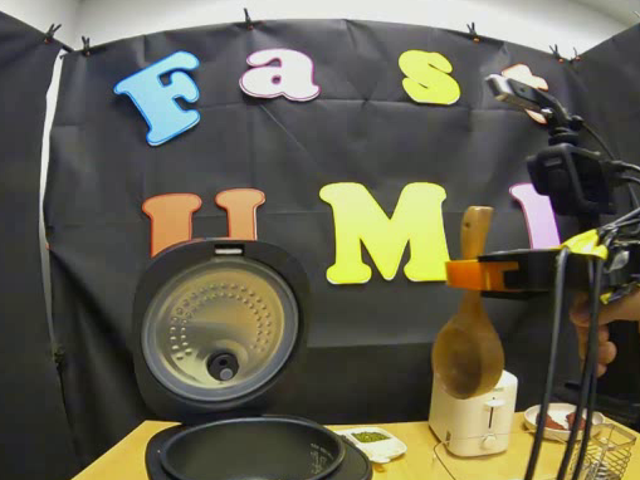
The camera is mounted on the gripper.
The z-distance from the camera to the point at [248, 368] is 47.9cm.
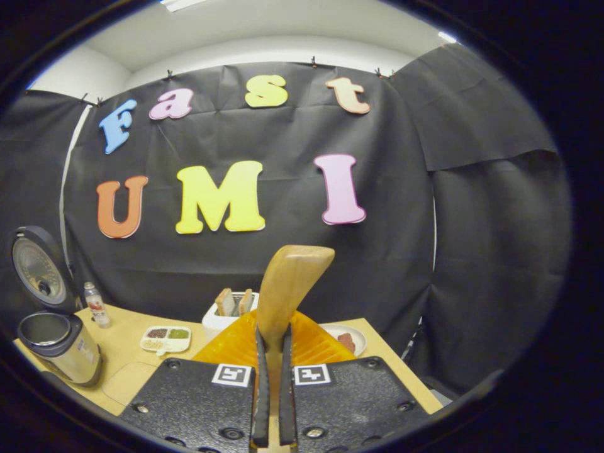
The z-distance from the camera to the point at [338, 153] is 75.5cm.
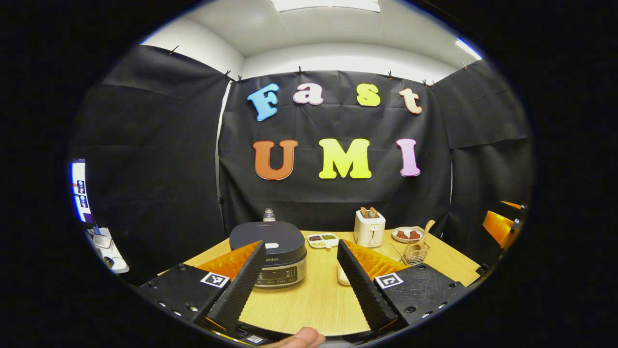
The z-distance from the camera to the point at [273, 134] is 98.2cm.
